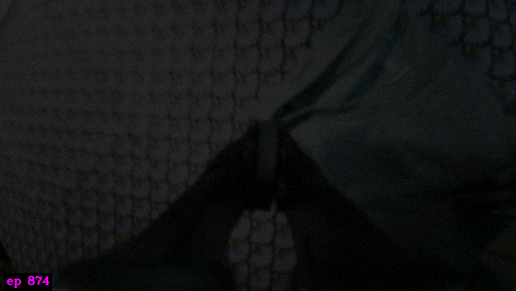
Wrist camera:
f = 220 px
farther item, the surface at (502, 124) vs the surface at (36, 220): the surface at (36, 220)
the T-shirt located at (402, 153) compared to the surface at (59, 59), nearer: the T-shirt located at (402, 153)
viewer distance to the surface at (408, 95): 18.5 cm
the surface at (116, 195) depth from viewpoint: 28.6 cm
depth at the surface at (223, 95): 24.1 cm
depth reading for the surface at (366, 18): 19.2 cm
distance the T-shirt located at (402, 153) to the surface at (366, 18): 12.3 cm
